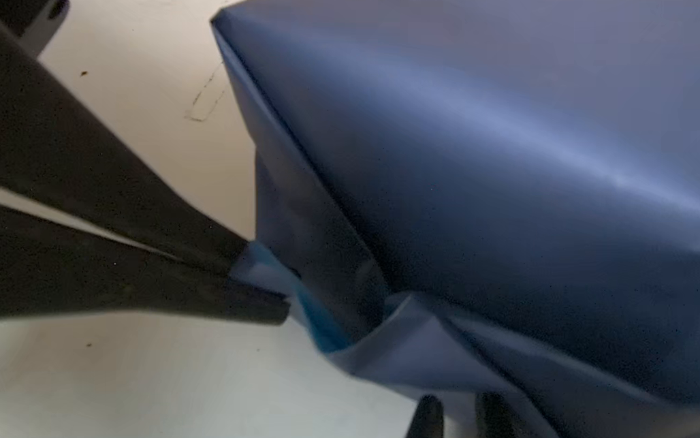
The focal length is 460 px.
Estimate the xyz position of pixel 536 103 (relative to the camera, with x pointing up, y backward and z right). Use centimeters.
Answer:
(1.9, -7.3, 3.2)

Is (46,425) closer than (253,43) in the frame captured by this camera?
No

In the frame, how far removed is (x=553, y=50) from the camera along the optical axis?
82mm

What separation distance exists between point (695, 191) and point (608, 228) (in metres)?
0.014

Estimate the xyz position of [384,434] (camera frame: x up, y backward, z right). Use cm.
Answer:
(-5.0, -12.4, 1.0)

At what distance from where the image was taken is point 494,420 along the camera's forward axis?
8.5 centimetres

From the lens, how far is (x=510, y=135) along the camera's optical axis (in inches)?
2.91

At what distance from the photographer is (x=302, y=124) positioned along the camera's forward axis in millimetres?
115

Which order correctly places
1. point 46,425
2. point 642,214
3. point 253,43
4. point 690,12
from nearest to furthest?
point 642,214, point 690,12, point 253,43, point 46,425

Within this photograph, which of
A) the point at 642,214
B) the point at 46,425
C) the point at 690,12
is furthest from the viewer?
the point at 46,425

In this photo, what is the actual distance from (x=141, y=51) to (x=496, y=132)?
268mm

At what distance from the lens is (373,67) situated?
9.2 centimetres

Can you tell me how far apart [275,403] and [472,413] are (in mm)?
58

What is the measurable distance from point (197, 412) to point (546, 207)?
0.109 m

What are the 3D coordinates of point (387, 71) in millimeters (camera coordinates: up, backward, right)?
(28, -90, 8)

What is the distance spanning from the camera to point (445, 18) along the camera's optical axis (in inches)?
3.81

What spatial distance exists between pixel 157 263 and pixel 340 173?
4.1 cm

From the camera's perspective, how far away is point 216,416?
13.8 centimetres

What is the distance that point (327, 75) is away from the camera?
0.100 meters

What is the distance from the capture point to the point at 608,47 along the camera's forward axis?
0.261 ft

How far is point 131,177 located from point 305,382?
0.071 metres

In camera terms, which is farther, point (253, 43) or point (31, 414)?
point (31, 414)

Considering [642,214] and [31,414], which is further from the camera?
[31,414]
